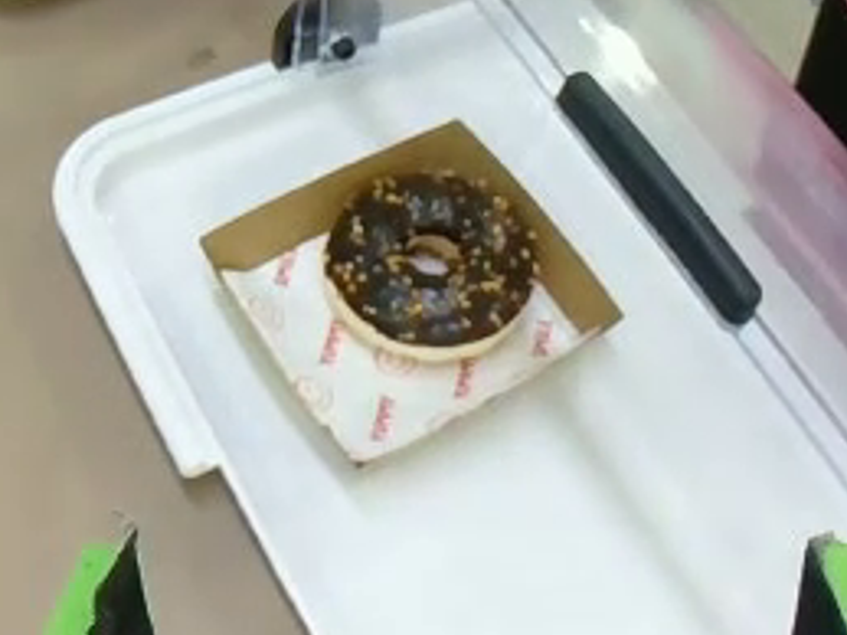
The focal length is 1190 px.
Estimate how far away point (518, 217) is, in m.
0.541
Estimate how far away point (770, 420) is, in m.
0.529
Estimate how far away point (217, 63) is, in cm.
60.5
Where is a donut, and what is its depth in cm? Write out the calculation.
Pixel: (430, 256)
Opposite edges: (325, 265), (534, 265)
Apparent span = 534 - 325 = 209 px
Physical span ≈ 9.2 cm
Distance from the camera = focal length × physical span / apparent span = 1190 × 9.2 / 209 = 52.4 cm
